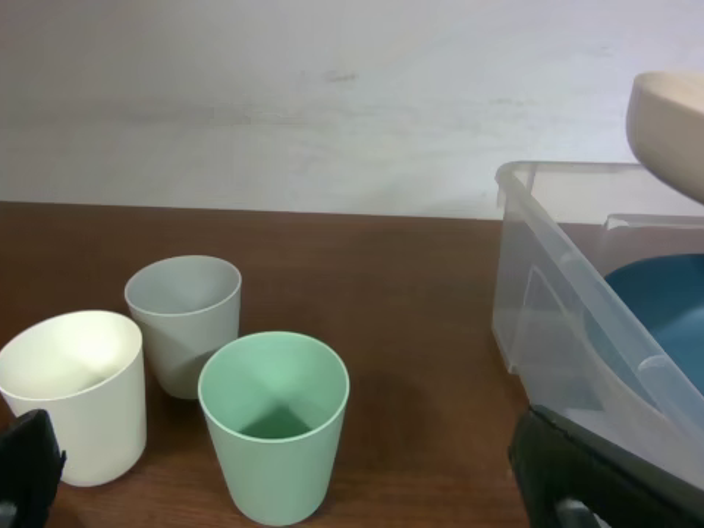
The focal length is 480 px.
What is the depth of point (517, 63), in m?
0.524
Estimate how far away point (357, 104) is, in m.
0.569
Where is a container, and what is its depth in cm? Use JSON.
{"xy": [597, 217], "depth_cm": 36.7}
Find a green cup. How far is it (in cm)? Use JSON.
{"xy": [275, 386], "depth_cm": 28.8}
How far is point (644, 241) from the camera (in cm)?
37.2
